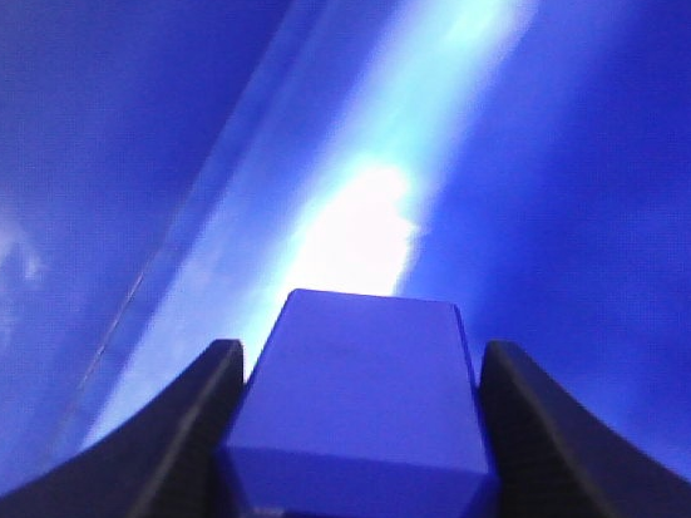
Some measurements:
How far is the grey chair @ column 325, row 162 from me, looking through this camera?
I don't see a grey chair.
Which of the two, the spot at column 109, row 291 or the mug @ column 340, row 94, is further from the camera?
I don't see the mug anywhere in the frame.
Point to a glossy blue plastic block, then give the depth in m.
column 360, row 409, 0.100 m
